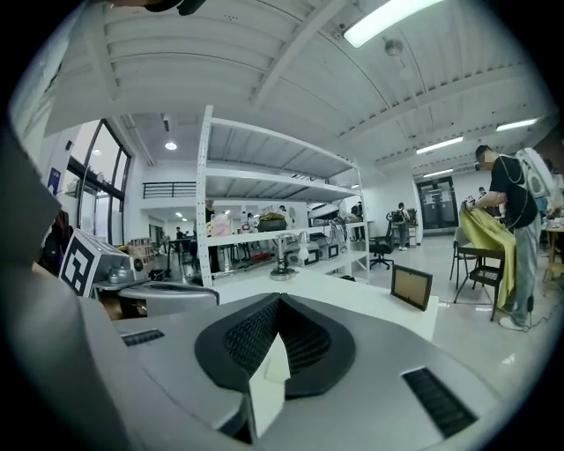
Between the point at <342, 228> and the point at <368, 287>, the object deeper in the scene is the point at <342, 228>.
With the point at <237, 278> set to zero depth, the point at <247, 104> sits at 16.4 inches.
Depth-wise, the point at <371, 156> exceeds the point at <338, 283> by 101.1 inches.
